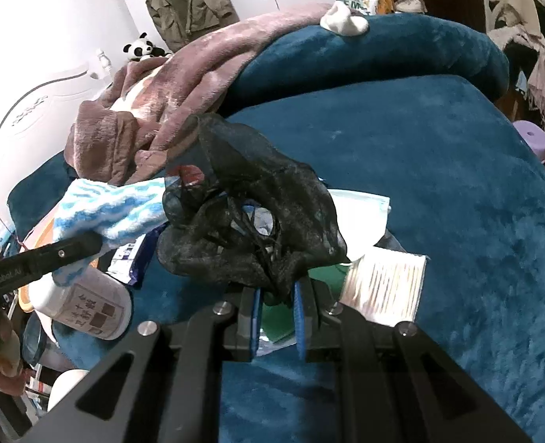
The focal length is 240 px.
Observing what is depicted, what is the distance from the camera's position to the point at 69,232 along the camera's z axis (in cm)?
13.4

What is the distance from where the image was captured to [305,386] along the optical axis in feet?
0.601

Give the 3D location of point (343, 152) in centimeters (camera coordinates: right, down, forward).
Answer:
(12.0, -11.6, 38.5)

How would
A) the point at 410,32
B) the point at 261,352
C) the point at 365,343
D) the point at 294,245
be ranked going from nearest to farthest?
1. the point at 365,343
2. the point at 294,245
3. the point at 261,352
4. the point at 410,32

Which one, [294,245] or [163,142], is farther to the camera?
[163,142]

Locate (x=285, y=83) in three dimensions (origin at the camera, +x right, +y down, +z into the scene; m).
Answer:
(0.036, -0.379, 0.587)

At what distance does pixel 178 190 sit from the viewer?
0.100m

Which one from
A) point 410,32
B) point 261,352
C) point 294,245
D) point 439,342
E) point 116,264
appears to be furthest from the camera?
point 410,32

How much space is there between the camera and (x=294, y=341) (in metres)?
0.215

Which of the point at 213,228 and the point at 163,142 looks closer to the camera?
the point at 213,228

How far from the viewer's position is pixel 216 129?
9.2cm

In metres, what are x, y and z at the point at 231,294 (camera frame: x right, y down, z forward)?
(-0.015, 0.028, 0.089)

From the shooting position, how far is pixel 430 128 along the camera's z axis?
351mm

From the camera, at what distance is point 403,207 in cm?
27.1

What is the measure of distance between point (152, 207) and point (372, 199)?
20.2 cm

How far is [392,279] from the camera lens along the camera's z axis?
201mm

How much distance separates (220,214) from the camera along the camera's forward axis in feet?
0.312

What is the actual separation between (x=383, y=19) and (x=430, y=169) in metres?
0.506

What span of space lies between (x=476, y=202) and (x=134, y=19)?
2356mm

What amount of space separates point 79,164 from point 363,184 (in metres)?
0.682

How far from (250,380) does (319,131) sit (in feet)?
1.417

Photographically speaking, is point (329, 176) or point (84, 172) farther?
point (84, 172)

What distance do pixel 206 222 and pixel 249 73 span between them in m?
0.644
